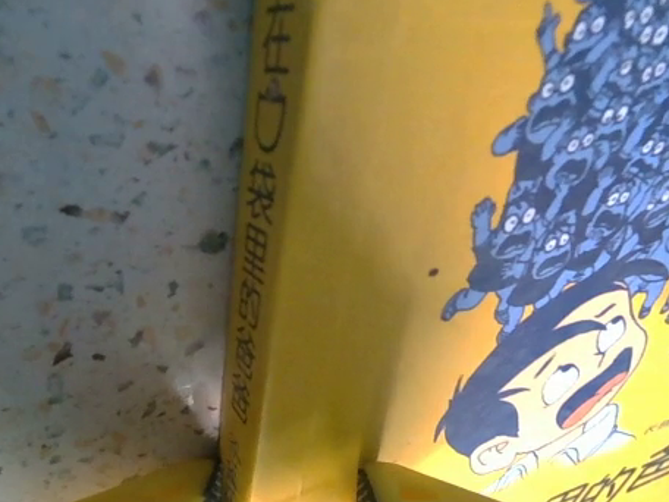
more distant: the spot at pixel (571,220) or the spot at pixel (643,445): spot at pixel (643,445)
d_depth(the spot at pixel (401,454), the spot at pixel (410,194)) (metres): 0.025
the spot at pixel (471,193) depth (metres): 0.069
the spot at pixel (571,220) distance from the spot at pixel (471,193) (metres): 0.019
depth reading for the spot at pixel (324,307) (metres): 0.067
the spot at pixel (241,373) depth (from camera) (metres): 0.074
